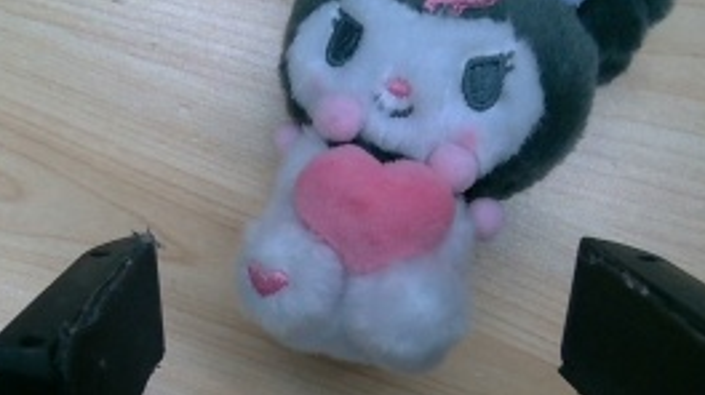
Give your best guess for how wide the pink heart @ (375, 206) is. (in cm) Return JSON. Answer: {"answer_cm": 2.7}
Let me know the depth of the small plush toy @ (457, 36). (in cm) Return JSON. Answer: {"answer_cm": 11.8}
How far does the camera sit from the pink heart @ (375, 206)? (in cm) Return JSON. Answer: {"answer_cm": 11.0}
